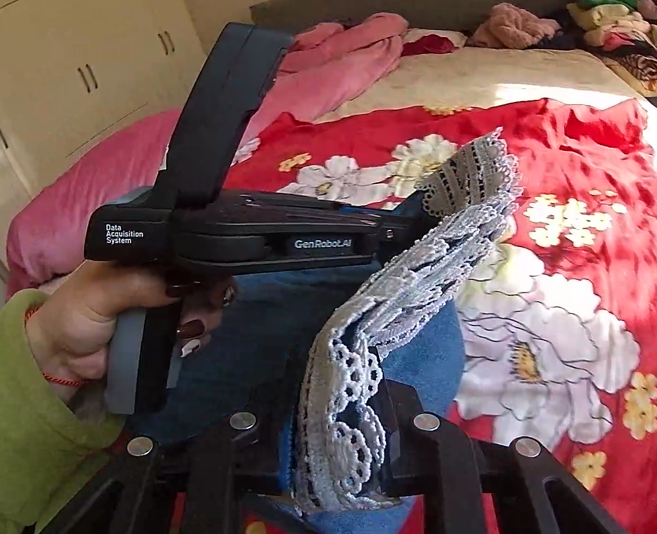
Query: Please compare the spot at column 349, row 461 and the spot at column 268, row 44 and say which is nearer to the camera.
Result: the spot at column 349, row 461
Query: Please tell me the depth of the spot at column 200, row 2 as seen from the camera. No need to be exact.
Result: 208 cm
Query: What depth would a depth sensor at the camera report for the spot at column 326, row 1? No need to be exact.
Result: 168 cm
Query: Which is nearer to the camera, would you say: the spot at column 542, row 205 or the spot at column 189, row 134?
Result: the spot at column 189, row 134
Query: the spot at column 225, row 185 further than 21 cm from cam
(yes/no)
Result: yes
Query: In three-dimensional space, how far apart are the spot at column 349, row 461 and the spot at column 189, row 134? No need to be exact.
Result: 12 cm
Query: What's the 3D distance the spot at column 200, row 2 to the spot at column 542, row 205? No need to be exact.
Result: 315 cm
